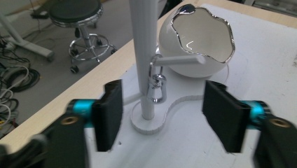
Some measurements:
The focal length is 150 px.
From this vantage point, how far off is the spot at pixel [72, 130]?
Answer: That's 6.1 cm.
depth check: the spot at pixel [167, 34] beyond the eggshell bowl at pixel [195, 44]?
Answer: No
Distance, the spot at pixel [271, 68] to the white stand at pixel [143, 63]?
Answer: roughly 34.3 cm
hey which is further back, the white stand at pixel [143, 63] or the spot at pixel [216, 33]
Answer: The spot at pixel [216, 33], it's more distant.
In this photo, does the spot at pixel [271, 68] lie less than 20 cm from the point the shot was taken from?
Answer: No
Camera distance of the spot at pixel [102, 120]?
Answer: Estimated at 7.7 cm.
how far apart the spot at pixel [72, 130] and the spot at pixel [216, 33]
Answer: 30.0 cm or so.
How far away from the viewer does the spot at pixel [273, 78] sit?
Answer: Estimated at 31.7 cm.
